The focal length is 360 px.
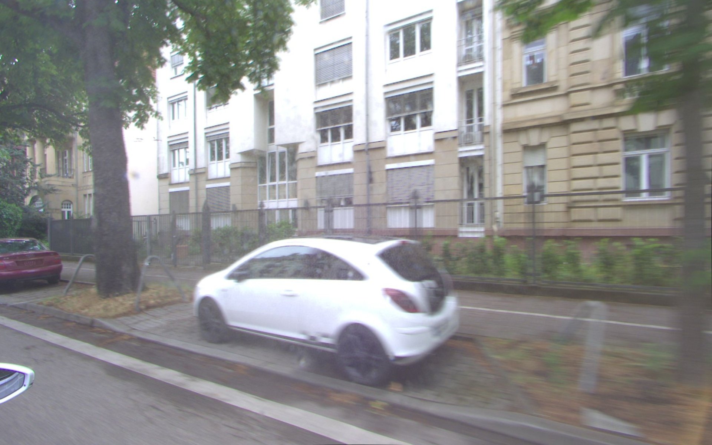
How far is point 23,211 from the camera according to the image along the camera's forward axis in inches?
950

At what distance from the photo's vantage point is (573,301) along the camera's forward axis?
6683 millimetres

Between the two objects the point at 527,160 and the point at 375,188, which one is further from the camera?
the point at 375,188

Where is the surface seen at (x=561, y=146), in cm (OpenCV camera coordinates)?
(687, -265, 1216)

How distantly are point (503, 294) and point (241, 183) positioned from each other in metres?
16.2

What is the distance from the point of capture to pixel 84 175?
30104 millimetres

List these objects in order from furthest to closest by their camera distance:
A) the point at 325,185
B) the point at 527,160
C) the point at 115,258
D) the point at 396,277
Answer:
the point at 325,185 > the point at 527,160 > the point at 115,258 > the point at 396,277

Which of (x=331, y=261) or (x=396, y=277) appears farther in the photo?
(x=331, y=261)

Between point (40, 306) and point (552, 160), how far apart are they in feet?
47.5

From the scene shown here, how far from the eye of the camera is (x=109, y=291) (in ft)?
24.0

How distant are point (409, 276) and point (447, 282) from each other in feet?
2.34

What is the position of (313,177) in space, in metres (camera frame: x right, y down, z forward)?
(-2.06, -2.41, 17.57)

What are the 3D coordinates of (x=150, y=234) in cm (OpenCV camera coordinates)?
(-823, 20, 1453)

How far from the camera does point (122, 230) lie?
24.4ft

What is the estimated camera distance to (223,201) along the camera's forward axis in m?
26.1

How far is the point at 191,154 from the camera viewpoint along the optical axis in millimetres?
22452

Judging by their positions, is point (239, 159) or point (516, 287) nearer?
point (516, 287)

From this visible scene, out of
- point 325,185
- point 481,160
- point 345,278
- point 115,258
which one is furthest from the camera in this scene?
point 325,185

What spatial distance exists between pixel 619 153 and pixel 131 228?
13.5 metres

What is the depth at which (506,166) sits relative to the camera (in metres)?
13.1

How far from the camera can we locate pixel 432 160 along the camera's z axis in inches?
569

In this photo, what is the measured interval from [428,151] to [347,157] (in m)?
3.92

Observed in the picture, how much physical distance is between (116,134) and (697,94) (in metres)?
8.95
